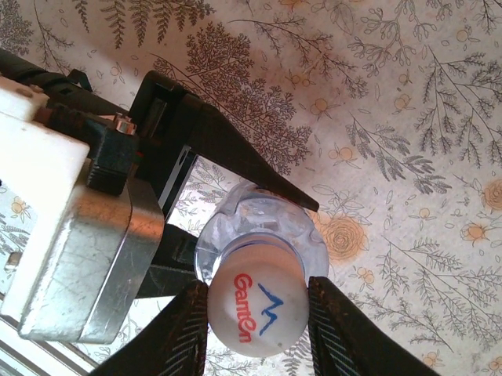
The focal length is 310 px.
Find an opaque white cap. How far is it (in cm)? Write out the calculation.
Position in the image: (259, 297)
Opposite edges: (258, 244), (258, 356)
Apparent size = 356 - 244 = 112 px
Actual size ≈ 3.4 cm
Distance from the camera = focal length · actual size / apparent size = 310 · 3.4 / 112 = 9.4 cm
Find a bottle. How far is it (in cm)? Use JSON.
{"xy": [260, 248], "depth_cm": 9.9}
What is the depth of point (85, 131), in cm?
9.2
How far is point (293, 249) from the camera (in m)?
0.112
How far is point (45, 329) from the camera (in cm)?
8.3
